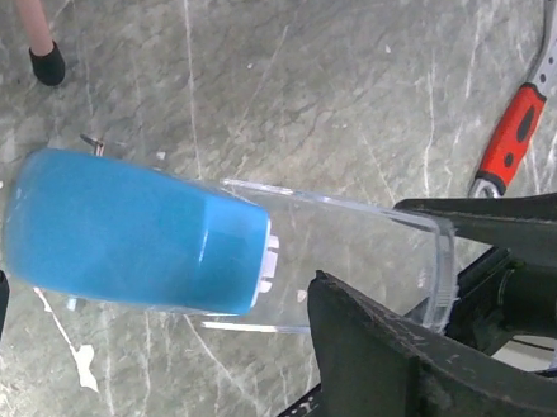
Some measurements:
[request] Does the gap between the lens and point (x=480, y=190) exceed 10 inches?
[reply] Yes.
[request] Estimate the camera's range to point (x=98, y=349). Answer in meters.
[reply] 0.354 meters or so.
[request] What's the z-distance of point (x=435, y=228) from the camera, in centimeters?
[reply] Roughly 19.6 centimeters from the viewpoint.
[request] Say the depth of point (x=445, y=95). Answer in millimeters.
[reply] It's roughly 521 millimeters from the lens.
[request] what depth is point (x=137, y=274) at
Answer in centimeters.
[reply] 18.2 centimeters from the camera.
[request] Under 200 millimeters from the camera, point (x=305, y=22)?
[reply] No.
